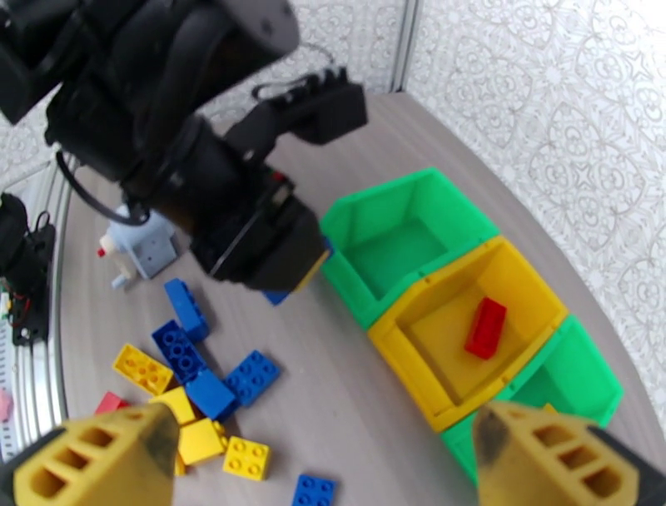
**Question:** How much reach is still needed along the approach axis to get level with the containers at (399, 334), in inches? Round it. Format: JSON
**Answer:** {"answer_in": 7}

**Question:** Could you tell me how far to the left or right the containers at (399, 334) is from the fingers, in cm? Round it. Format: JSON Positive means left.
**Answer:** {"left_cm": -6}

